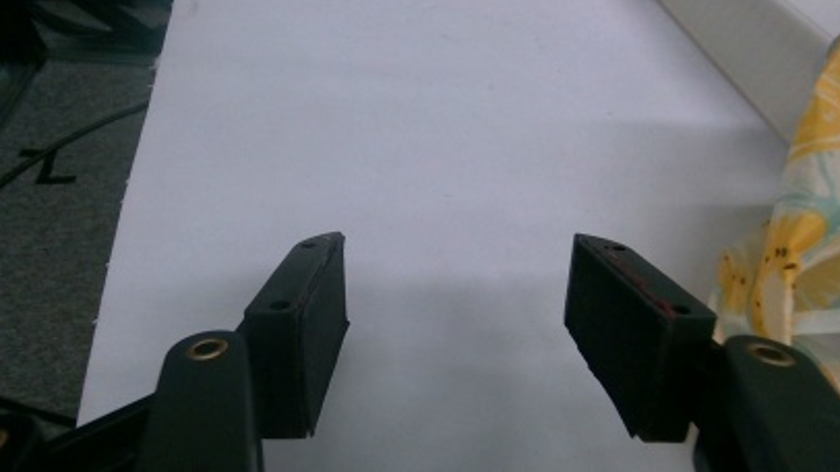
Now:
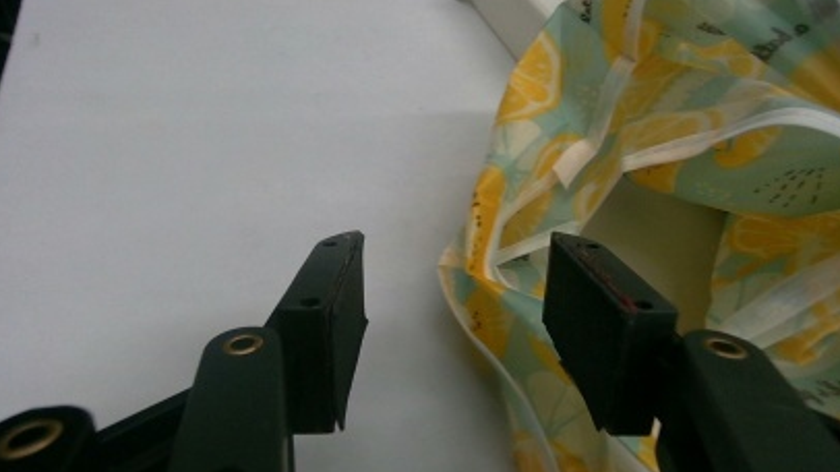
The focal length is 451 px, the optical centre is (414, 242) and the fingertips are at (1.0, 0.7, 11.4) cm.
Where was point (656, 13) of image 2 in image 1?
out of view
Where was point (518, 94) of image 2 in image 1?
[835, 109]
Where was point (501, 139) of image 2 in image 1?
[819, 175]
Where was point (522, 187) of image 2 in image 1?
[837, 240]
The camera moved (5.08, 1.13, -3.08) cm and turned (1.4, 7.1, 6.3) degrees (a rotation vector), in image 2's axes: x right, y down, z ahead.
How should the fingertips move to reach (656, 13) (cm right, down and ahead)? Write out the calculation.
In image 1: out of view, so can't triangulate
Depth ≈ 15.2 cm
Right of the camera ≈ 8.3 cm
Down from the camera ≈ -7.8 cm
Offset = (right, down, depth) − fingertips = (8.3, -7.8, 15.2) − (1.0, 0.7, 11.4) = (7.3, -8.5, 3.8) cm
If I closed now, would that point be between the fingertips? no
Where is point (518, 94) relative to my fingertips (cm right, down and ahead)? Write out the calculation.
In image 1: (835, 109)
Lens distortion: small
Corrected for the turn = (835, 109) rotated by (-1.4, -7.1, -6.3) degrees = (724, 95)
Parallax in x = 724 − 518 = 206 px
Pixels from centre = 724 − 414 = 310 px
Depth = (focal length × move right − pixels from centre × move ahead) ÷ parallax = (451 × 5.08 − 310 × (-3.08)) ÷ 206 = (2291.08 − (-954.8)) ÷ 206 = 3245.88 ÷ 206 = 15.8 cm
Right of the camera = (x − centre x) × depth ÷ focal length = (518 − 414) × 15.8 ÷ 451 = 3.6 cm
Down from the camera = (y − centre y) × depth ÷ focal length = (94 − 242) × 15.8 ÷ 451 = -5.2 cm
Offset = (right, down, depth) − fingertips = (3.6, -5.2, 15.8) − (1.0, 0.7, 11.4) = (2.6, -5.9, 4.4) cm
If I closed now, would that point be between the fingertips? no
